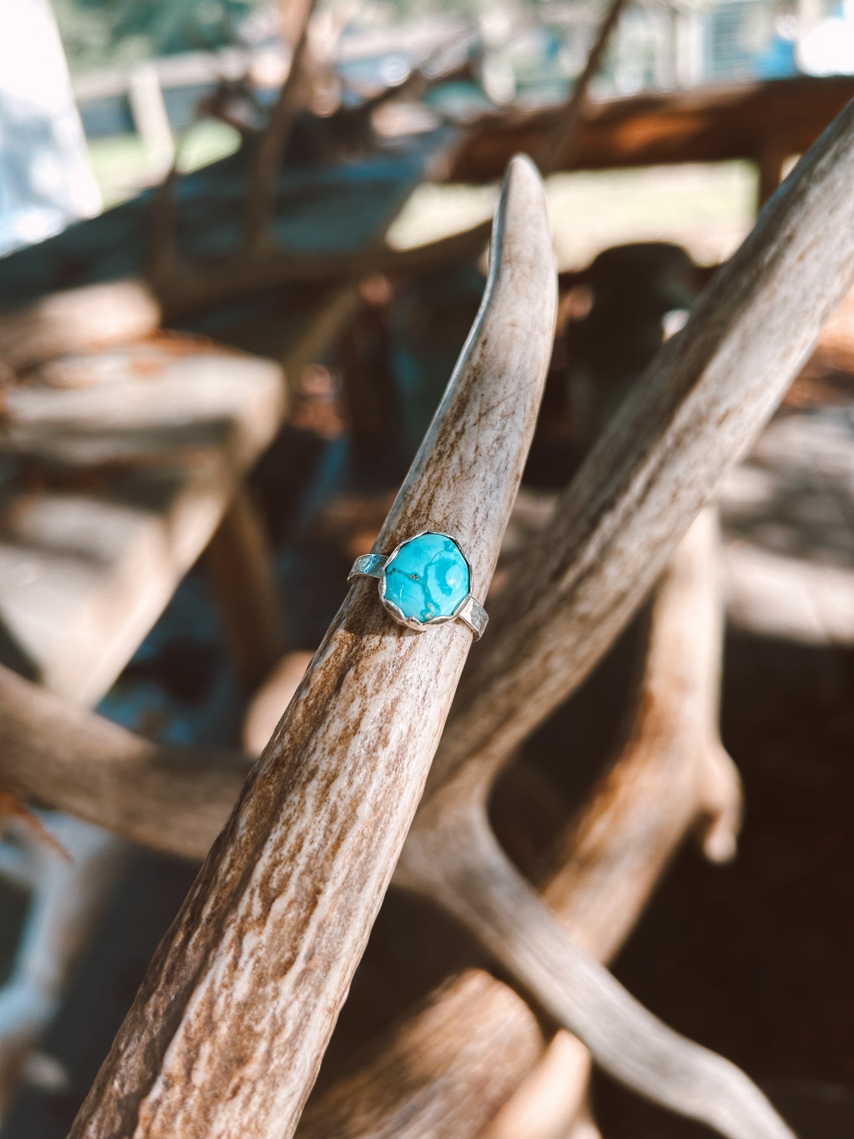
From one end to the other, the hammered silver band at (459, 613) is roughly 21 millimeters.
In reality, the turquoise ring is 19 millimeters wide.
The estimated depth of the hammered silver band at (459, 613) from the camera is 173 millimeters.
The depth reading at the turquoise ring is 166 millimeters.
